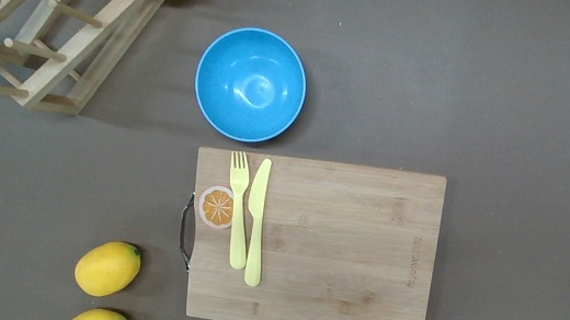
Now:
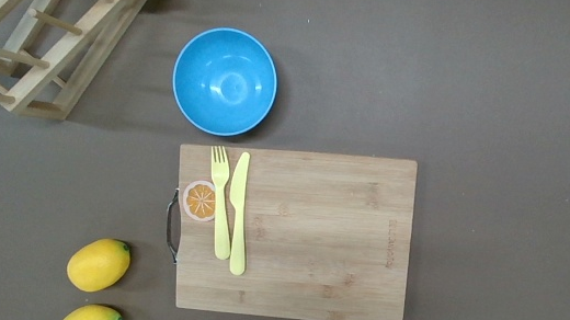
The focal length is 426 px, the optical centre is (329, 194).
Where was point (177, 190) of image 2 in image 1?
[193, 194]
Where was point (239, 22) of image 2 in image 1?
[267, 21]
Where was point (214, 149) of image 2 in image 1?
[234, 154]
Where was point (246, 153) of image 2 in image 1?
[267, 160]
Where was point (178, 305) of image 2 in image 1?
[188, 313]
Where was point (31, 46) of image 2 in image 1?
[45, 36]
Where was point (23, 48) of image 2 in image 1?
[38, 38]
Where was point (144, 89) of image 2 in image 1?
[163, 86]
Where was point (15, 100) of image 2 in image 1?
[29, 94]
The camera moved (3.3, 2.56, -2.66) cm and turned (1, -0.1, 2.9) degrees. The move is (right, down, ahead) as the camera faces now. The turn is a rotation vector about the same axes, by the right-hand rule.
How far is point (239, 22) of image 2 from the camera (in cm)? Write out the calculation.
Match in image 1: (267, 21)
Lens distortion: small
Without the rotation = (267, 21) rotated by (-1, 0.1, -2.9) degrees = (260, 33)
Shift in x = 260 - 239 = 21 px
Pixels from centre = 260 - 329 = -69 px
Depth = (focal length * move right - pixels from centre * move ahead) / shift = (426 * 3.3 - (-69) * (-2.66)) / 21 = (1405.8 - 183.54) / 21 = 1222.26 / 21 = 58.2 cm
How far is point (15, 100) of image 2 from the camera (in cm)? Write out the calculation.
Match in image 1: (29, 94)
Lens distortion: small
Without the rotation = (29, 94) rotated by (-1, 0.1, -2.9) degrees = (27, 117)
Shift in y = 117 - 100 = 17 px
Pixels from centre = 117 - 194 = -77 px
Depth = (focal length * move down - pixels from centre * move ahead) / shift = (426 * 2.56 - (-77) * (-2.66)) / 17 = (1090.56 - 204.82) / 17 = 885.74 / 17 = 52.1 cm
